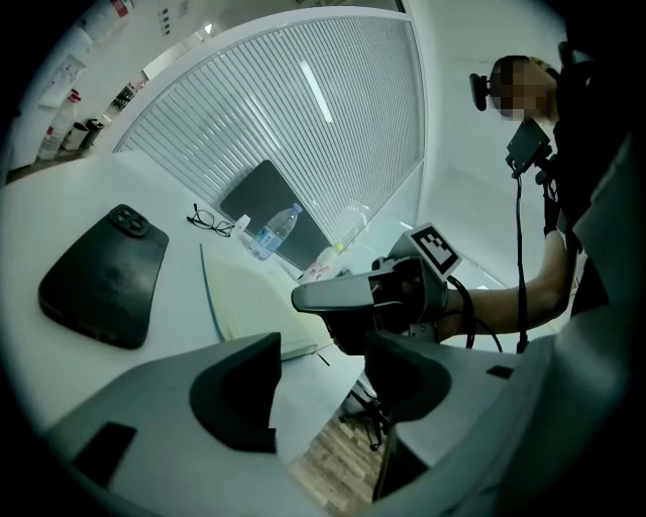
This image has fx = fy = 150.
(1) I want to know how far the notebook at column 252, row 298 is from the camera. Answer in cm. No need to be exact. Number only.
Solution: 22
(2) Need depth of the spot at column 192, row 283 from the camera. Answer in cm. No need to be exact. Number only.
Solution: 14
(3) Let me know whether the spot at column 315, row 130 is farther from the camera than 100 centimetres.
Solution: no
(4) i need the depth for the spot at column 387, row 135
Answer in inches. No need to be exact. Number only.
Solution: 30
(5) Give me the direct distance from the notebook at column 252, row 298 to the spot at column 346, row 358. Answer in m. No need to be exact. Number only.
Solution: 0.24
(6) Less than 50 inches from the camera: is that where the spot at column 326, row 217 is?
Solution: yes
